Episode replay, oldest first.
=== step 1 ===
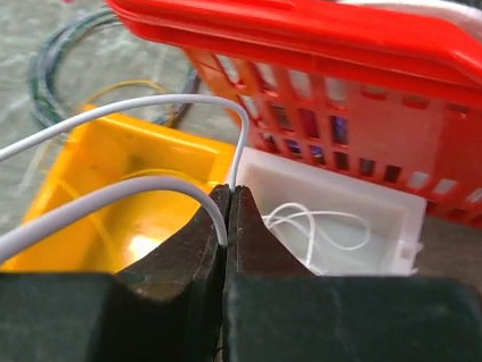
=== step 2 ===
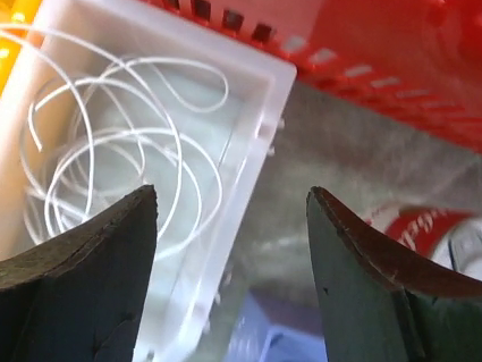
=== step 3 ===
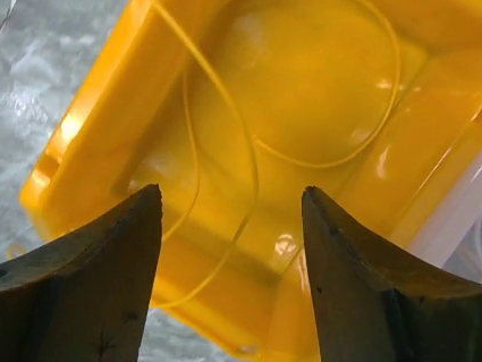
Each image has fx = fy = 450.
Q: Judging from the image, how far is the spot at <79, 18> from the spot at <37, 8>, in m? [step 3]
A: 0.021
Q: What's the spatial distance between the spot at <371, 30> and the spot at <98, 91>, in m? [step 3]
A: 0.130
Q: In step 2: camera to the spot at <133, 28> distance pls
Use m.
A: 0.207
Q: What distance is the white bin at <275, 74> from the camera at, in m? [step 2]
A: 0.211
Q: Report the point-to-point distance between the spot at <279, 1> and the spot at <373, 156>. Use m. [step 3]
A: 0.085
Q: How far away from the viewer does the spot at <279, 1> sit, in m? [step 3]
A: 0.203
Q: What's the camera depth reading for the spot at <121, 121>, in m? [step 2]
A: 0.274
